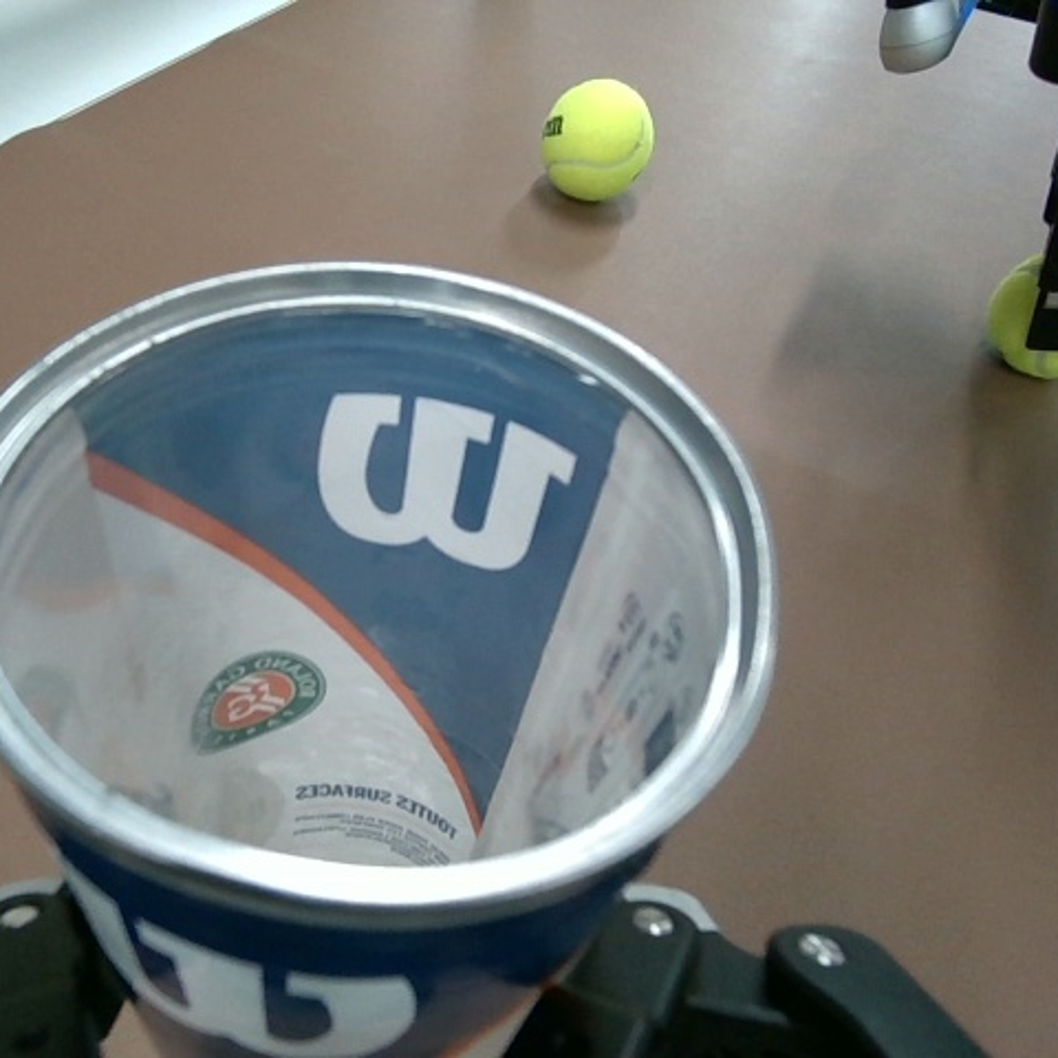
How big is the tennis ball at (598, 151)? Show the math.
Real size ≈ 6.5 cm
Endpoints: (598, 80), (598, 199)
Apparent size = 199 - 80 = 119 px
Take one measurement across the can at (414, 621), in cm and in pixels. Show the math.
Real size ≈ 8.7 cm
Endpoints: (50, 832), (727, 441)
Apparent size = sqrt((727 - 50)^2 + (832 - 441)^2) = 782 px
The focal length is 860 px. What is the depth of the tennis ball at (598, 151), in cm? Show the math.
Distance = focal length * real size / apparent size = 860 * 6.5 / 119 = 47.0 cm
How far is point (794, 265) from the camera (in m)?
0.495
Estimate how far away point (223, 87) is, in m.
0.585
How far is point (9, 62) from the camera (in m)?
0.599
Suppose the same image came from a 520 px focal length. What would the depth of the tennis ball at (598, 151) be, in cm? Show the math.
Distance = focal length * real size / apparent size = 520 * 6.5 / 119 = 28.4 cm
